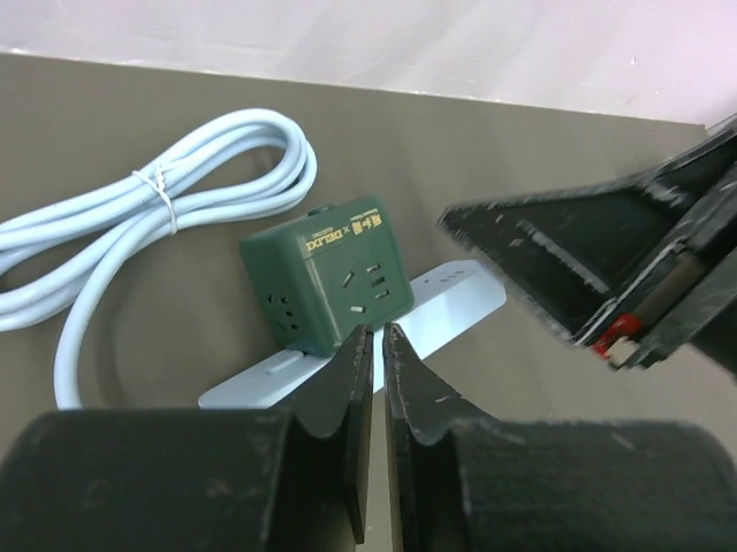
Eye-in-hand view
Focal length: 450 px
To line the pale blue socket strip at (462, 303) up horizontally with the green cube plug at (329, 269) in the image, which way should it slide, left or right?
Left
If the image is given a quarter turn counterclockwise, would the pale blue socket strip at (462, 303) end up below or above the green cube plug at (329, 269)?
Above
